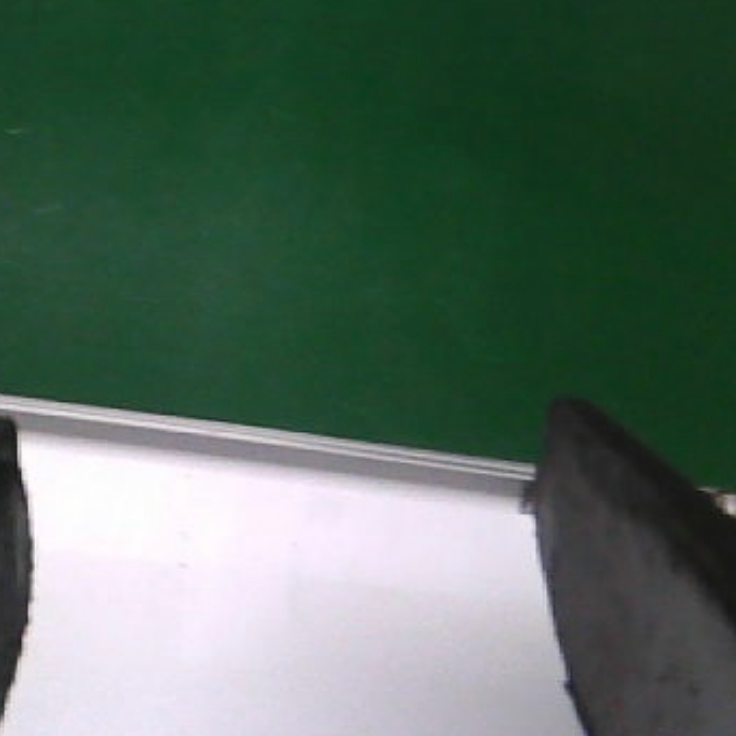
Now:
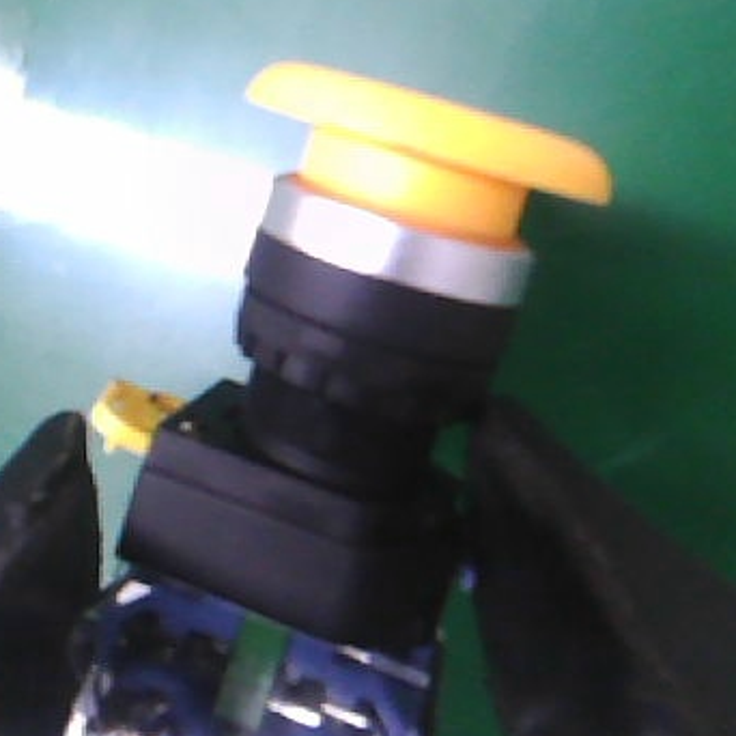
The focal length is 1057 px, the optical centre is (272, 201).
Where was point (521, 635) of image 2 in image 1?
on the gripper
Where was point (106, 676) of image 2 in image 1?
on the gripper
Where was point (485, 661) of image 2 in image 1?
on the gripper
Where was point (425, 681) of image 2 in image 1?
on the gripper
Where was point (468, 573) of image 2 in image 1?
on the gripper
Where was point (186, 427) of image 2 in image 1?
on the gripper
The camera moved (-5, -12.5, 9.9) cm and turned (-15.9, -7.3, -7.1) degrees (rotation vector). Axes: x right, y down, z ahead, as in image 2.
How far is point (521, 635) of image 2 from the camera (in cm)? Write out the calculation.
Match in image 1: it moves with the camera, so can't triangulate
Estimated depth ≈ 7.2 cm
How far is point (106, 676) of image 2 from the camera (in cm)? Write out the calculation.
Match in image 1: it moves with the camera, so can't triangulate
Estimated depth ≈ 6.7 cm
